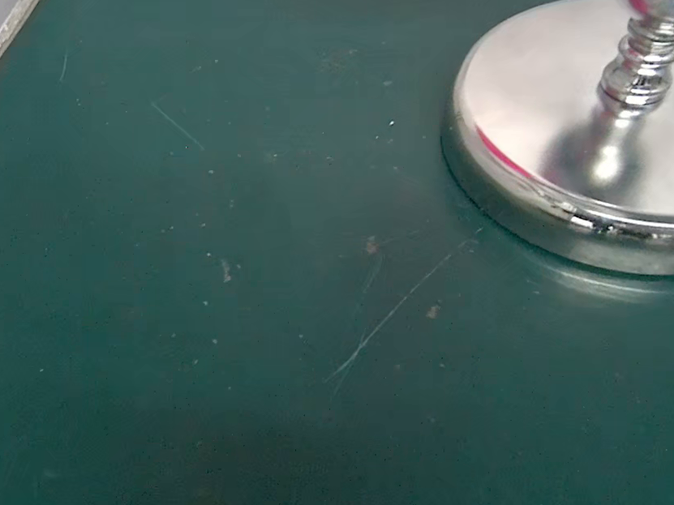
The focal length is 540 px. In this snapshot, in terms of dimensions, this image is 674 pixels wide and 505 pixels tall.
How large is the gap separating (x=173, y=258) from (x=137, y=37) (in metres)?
0.176

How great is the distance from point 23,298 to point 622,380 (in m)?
0.235

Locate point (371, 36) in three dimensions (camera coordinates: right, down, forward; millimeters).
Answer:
(16, -114, 322)

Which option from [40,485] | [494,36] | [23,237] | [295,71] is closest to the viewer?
[40,485]

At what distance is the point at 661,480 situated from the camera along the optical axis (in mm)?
179

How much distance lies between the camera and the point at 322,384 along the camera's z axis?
0.197 m

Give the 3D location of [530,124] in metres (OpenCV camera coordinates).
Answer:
(0.076, -0.048, 0.240)

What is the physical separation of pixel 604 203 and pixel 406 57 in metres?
0.136

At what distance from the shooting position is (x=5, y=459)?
17.9 cm

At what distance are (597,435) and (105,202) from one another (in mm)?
221

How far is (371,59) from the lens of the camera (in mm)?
310

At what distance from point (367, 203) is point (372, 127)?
0.047m

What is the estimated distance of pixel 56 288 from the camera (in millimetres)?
224

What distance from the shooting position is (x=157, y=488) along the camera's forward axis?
174 millimetres

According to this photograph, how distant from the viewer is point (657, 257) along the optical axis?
0.715 feet

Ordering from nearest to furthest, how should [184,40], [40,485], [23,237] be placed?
[40,485], [23,237], [184,40]

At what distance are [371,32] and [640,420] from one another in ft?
0.754

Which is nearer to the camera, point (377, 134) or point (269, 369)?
point (269, 369)

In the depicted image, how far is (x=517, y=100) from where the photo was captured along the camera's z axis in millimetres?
250

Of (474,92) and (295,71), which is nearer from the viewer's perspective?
(474,92)

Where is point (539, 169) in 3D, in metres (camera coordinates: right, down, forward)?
(0.075, -0.029, 0.226)

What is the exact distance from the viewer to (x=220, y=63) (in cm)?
31.5
